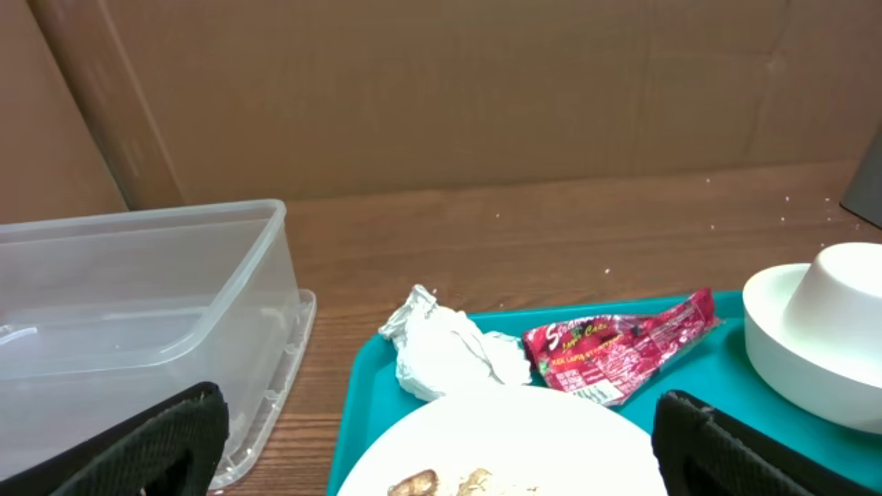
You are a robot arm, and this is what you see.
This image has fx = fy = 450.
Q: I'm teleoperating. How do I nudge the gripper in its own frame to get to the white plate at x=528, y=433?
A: 5.0 cm right, 13.6 cm down, 11.3 cm forward
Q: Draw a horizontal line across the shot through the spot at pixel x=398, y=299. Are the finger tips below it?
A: yes
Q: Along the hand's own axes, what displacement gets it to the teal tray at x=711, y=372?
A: 18.2 cm right, 13.4 cm down, 16.2 cm forward
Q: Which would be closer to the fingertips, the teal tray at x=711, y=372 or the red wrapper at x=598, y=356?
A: the red wrapper
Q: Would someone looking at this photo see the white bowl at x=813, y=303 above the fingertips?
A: yes
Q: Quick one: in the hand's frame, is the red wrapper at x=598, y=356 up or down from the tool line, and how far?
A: 12.6 cm down
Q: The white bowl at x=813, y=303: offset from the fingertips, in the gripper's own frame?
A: 21.4 cm right, 6.8 cm down, 14.4 cm forward
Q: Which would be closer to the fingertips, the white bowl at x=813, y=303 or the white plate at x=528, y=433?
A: the white plate
